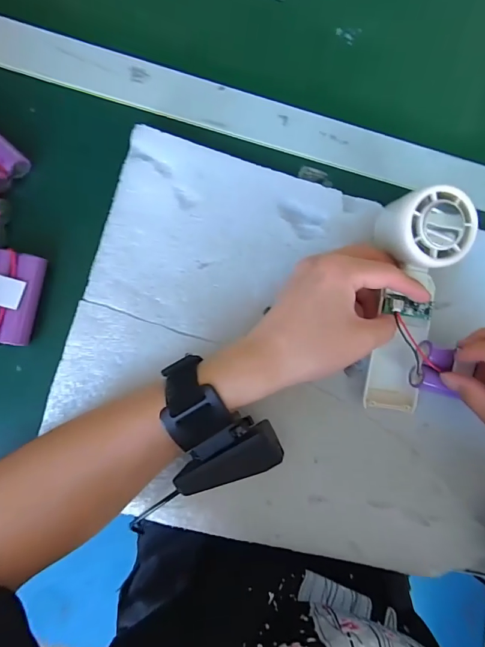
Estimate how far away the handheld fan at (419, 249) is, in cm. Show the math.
Endpoints: (444, 185), (365, 406)
Real size ≈ 17.9 cm
Size in pixels = √((444 - 365)² + (406 - 185)²) = 235 px
Focal length ≈ 380 px
Depth = focal length × real size / size in pixels = 380 × 17.9 / 235 = 28.9 cm
